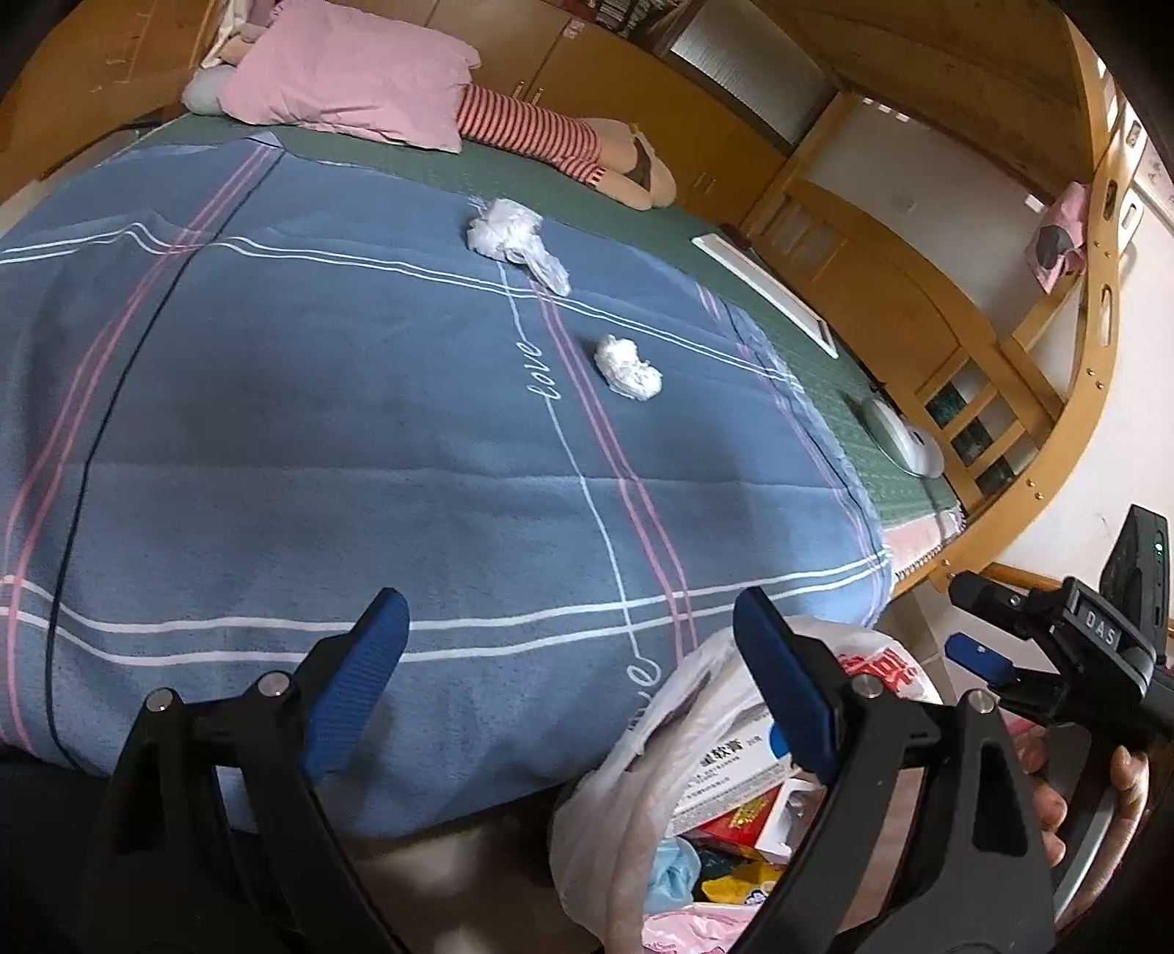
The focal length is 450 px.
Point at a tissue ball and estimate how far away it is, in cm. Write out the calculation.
Pixel: (628, 368)
Edge pixels: (599, 340), (650, 398)
Apparent span = sqrt((650 - 599)^2 + (398 - 340)^2) = 77 px
Physical span ≈ 6.4 cm
Depth = focal length * physical span / apparent span = 450 * 6.4 / 77 = 37.4 cm
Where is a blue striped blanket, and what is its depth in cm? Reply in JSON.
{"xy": [331, 412], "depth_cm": 22.2}
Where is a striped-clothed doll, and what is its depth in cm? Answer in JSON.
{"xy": [558, 140], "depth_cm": 88.7}
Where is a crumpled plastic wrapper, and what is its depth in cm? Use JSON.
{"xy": [518, 243], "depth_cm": 40.3}
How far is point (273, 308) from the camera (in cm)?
24.4
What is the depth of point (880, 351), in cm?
117.1
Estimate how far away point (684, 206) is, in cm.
150.4
